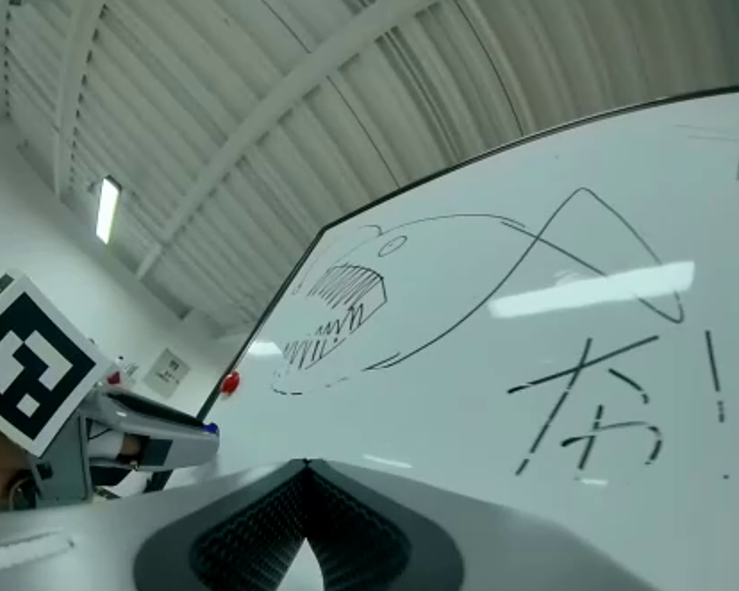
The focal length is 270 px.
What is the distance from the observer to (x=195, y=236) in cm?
231.1

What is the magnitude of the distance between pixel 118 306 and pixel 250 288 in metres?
1.794

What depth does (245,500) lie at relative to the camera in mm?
61

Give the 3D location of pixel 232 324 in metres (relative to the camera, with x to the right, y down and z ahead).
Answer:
(-1.860, 0.365, 3.366)

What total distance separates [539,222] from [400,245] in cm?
14.2

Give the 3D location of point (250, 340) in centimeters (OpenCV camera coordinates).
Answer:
(-16.3, 6.0, 34.3)

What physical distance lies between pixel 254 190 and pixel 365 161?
2.874 feet

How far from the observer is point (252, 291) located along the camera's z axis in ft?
8.986

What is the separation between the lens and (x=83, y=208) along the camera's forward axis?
217.2 cm

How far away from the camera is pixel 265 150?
5.357ft

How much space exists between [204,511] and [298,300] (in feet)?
1.016

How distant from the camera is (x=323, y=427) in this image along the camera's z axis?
0.167 m

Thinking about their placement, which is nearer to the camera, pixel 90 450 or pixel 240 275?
pixel 90 450

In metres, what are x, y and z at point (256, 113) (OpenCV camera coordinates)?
(-0.655, -1.166, 1.458)

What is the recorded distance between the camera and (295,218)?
6.455ft

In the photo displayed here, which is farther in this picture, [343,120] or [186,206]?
[186,206]

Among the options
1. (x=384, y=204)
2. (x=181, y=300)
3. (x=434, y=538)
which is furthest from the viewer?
(x=181, y=300)

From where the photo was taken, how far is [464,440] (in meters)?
0.119

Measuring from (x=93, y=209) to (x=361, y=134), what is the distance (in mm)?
3242

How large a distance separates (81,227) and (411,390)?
14.375 ft

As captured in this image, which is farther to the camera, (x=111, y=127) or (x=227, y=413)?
(x=111, y=127)

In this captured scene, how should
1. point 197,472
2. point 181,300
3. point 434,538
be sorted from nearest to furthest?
point 434,538, point 197,472, point 181,300

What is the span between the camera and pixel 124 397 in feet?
0.502
